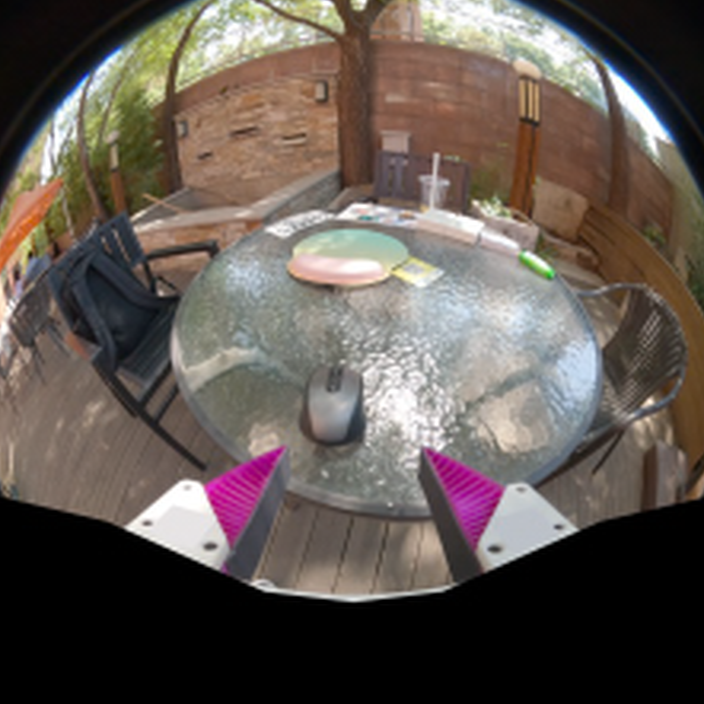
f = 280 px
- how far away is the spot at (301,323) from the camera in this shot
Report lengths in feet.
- 1.2 feet.
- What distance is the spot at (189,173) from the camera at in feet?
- 10.1 feet.
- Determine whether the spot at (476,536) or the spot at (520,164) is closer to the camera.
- The spot at (476,536).
